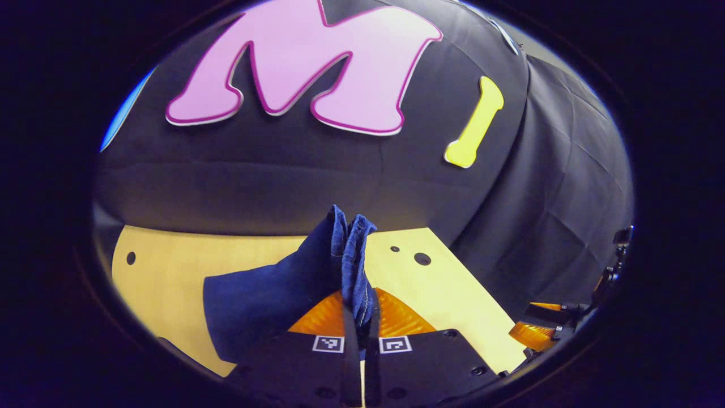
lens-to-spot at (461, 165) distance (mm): 433
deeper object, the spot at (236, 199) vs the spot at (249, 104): spot at (236, 199)
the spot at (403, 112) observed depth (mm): 279
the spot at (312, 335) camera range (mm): 65
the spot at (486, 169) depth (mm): 487
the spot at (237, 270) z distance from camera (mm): 349
